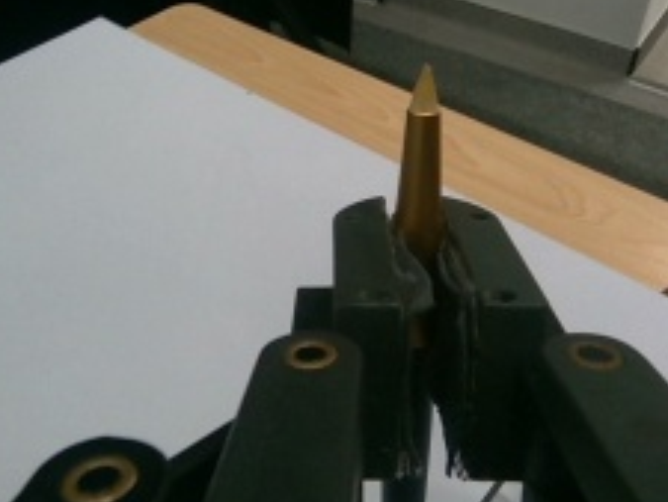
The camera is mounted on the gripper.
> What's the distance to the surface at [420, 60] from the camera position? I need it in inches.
68.7 inches.
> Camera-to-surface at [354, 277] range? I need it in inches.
3.4 inches.
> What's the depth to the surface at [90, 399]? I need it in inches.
12.8 inches.
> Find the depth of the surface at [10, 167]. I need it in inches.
17.7 inches.
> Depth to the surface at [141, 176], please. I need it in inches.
17.3 inches.
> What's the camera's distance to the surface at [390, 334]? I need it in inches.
3.1 inches.
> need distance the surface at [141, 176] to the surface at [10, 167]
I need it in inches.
3.7 inches.
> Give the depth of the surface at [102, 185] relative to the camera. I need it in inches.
17.1 inches.
